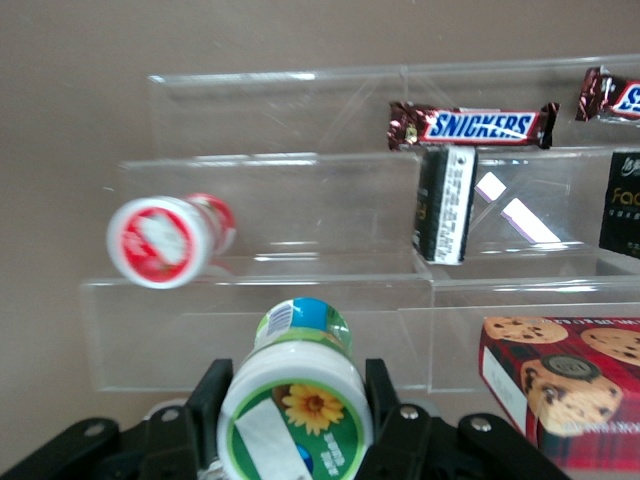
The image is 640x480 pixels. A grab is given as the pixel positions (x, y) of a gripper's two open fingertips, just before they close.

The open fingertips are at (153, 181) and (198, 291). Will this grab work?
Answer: Yes

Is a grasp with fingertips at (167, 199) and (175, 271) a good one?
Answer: No

